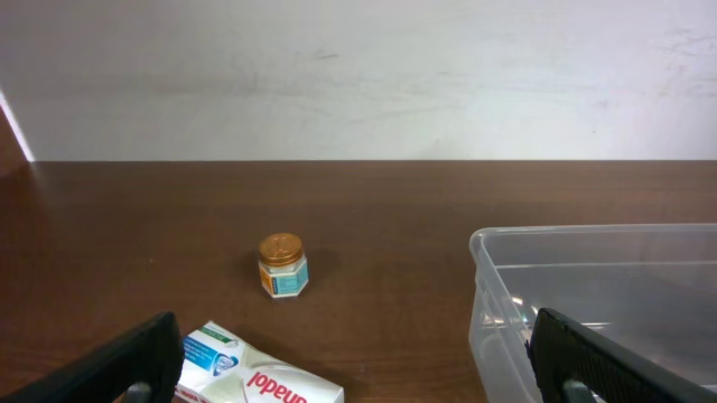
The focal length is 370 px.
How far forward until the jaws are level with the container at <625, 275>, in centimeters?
16.2
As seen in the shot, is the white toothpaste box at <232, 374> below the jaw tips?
yes
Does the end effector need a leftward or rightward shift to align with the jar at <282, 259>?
left
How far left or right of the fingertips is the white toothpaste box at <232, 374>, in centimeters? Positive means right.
-8.3
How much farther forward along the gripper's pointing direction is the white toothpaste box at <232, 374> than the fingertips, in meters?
0.093
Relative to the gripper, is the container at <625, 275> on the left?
no
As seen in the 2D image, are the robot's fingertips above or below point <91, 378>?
above
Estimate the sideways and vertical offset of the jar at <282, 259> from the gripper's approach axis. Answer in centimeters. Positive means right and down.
[-6.8, 11.5]
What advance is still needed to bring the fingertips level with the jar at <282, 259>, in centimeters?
19.7
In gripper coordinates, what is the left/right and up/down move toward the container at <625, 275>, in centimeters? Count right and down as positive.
[21.3, 10.7]
